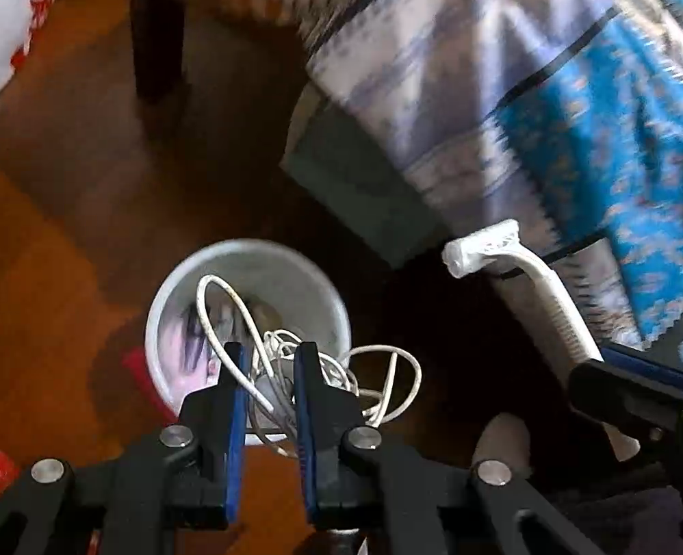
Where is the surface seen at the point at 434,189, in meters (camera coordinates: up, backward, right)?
(0.063, -0.299, 0.070)

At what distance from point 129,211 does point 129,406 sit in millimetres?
264

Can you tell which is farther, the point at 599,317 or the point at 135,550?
the point at 599,317

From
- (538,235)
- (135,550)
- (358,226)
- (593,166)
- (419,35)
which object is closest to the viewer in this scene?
(135,550)

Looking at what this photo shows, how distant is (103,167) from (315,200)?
31.9 cm

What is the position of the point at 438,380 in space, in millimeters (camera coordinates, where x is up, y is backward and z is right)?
(-162, -639, 155)

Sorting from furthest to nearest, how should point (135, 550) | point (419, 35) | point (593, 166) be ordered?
point (593, 166), point (419, 35), point (135, 550)

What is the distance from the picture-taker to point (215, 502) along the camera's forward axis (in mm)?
66

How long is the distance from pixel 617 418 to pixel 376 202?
0.479 meters

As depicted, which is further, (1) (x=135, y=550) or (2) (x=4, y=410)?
(2) (x=4, y=410)

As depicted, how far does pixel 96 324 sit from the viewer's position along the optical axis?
474 mm

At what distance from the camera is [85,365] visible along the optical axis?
458 mm

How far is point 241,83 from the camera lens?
621 mm

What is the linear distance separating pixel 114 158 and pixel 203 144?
0.443ft

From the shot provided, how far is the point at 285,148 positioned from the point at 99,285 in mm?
342

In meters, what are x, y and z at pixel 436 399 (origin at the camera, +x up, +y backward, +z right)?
(-0.191, -0.632, 0.154)

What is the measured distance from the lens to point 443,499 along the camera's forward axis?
7.0cm

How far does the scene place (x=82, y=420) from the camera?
0.441 m

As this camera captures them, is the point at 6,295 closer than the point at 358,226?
Yes

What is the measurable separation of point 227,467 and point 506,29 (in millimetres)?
272

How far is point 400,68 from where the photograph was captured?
9.12 inches

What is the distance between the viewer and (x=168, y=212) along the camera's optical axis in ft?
1.764

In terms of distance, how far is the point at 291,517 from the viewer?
51.5 centimetres
